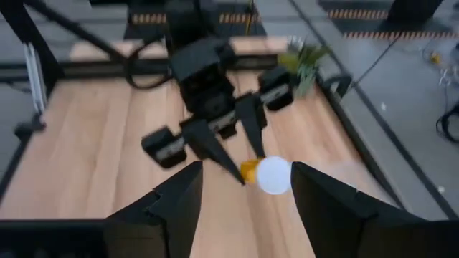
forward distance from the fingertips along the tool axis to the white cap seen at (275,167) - 4.3 cm
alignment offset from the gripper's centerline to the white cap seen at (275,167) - 2.0 cm right, then 2.3 cm down
